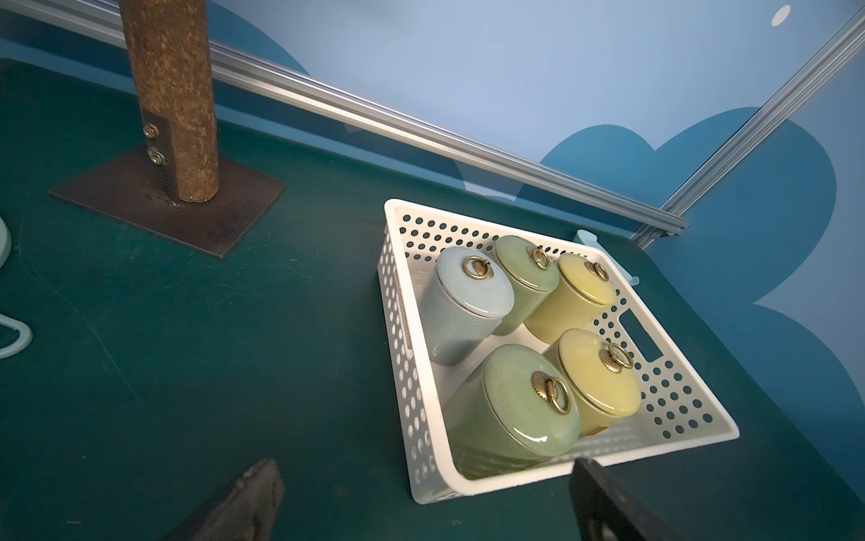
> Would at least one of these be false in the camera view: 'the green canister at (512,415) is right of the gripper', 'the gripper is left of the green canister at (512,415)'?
no
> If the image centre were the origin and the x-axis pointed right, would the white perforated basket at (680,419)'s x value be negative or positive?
positive
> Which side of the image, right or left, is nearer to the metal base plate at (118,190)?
left
